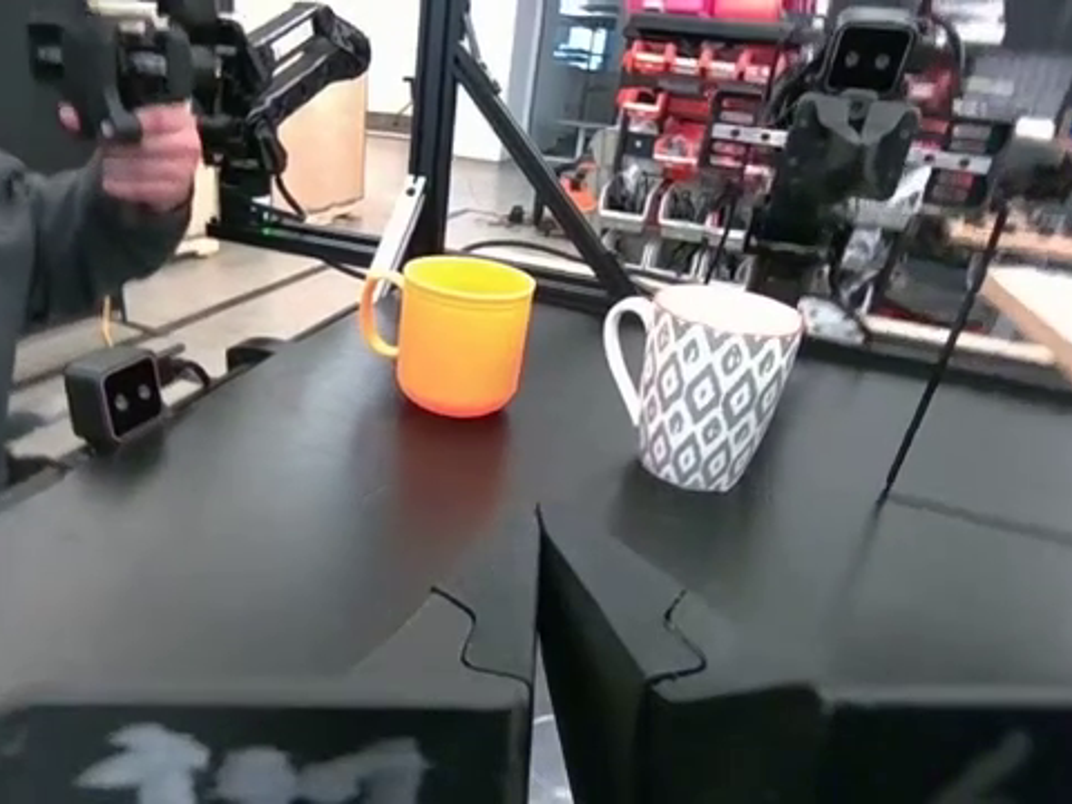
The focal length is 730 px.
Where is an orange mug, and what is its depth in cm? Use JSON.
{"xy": [465, 313], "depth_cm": 45.6}
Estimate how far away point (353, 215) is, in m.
3.693
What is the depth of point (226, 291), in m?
3.002
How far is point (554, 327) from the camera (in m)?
0.686
